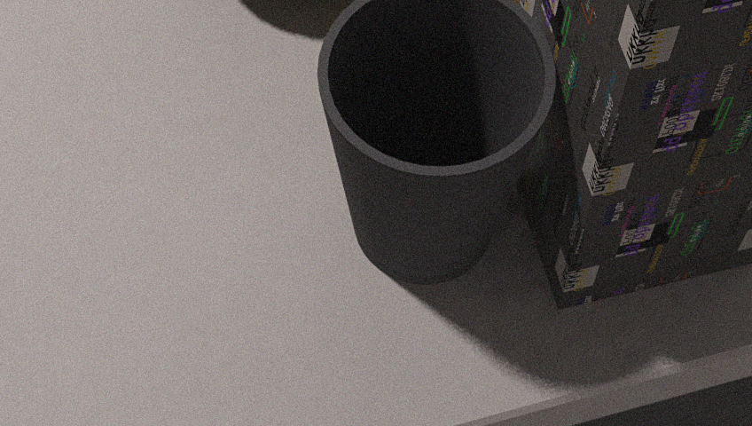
(1) Please tell me the depth of the point at [382, 155] as seen from the camera.
Solution: roughly 41.1cm
(2) Quick one: depth of the cup seen at [432, 114]?
Solution: roughly 49.1cm
(3) the depth at the point at [528, 118]?
Solution: roughly 44.4cm
(4) Depth to the point at [442, 149], please.
Solution: roughly 50.6cm
(5) Taking 100cm as the threshold, is the point at [625, 375] beyond it from the camera?
Solution: no
(6) Give me the depth of the point at [393, 154].
Solution: roughly 50.6cm
(7) I want to know how far the point at [751, 190] is from the camera.
Solution: roughly 44.6cm
